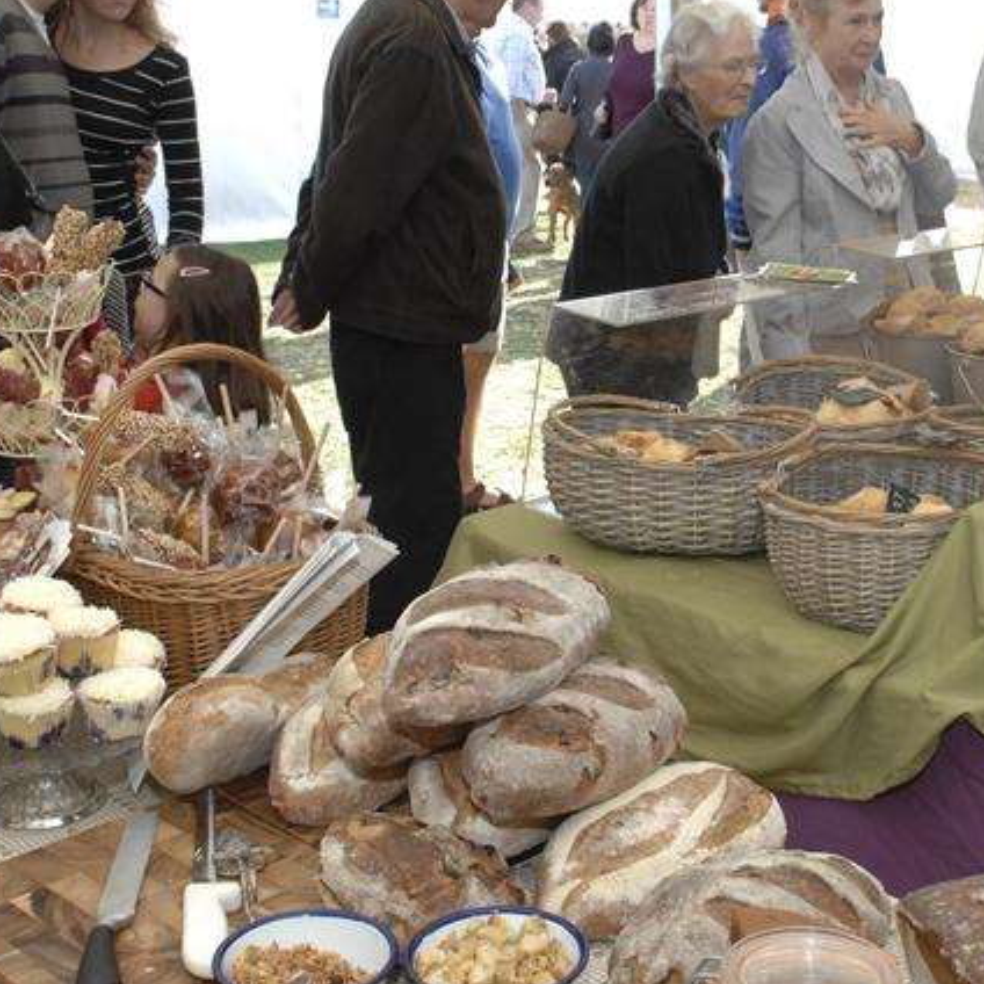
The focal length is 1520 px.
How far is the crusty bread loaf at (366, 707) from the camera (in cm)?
152.6
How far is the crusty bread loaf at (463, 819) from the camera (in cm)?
146.6
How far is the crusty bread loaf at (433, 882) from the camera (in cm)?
138.2
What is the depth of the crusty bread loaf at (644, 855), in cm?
139.7
